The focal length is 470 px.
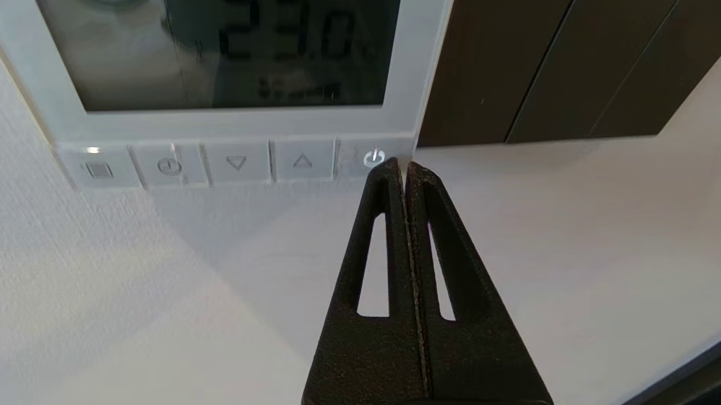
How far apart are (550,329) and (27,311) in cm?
26.2

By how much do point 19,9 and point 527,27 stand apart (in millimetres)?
99

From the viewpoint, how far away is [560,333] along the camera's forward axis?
11.33 inches

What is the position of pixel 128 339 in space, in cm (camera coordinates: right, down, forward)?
(-10.3, 6.1, 21.0)

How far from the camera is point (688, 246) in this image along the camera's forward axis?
0.748 feet

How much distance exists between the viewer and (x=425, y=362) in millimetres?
77

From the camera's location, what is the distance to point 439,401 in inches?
2.72

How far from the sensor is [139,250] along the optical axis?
0.164 meters

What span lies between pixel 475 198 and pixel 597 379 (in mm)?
301

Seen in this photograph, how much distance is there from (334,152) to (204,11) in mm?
45

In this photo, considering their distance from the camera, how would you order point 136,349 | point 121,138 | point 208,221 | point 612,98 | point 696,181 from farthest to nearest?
point 136,349, point 696,181, point 208,221, point 612,98, point 121,138

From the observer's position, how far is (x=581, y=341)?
305mm

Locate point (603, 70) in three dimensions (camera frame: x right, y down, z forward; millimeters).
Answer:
(63, -35, 121)

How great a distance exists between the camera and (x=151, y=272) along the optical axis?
0.175m

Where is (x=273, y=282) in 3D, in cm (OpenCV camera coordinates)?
(-3.6, 3.3, 19.4)

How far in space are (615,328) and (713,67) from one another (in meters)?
0.204

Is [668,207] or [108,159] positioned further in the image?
[668,207]

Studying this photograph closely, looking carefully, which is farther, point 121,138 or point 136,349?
point 136,349

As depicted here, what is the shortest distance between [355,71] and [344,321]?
0.051 metres

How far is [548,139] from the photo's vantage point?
0.139 meters

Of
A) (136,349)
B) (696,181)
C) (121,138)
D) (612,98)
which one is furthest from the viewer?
(136,349)

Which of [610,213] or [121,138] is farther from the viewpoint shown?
[610,213]

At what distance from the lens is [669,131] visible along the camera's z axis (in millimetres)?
160
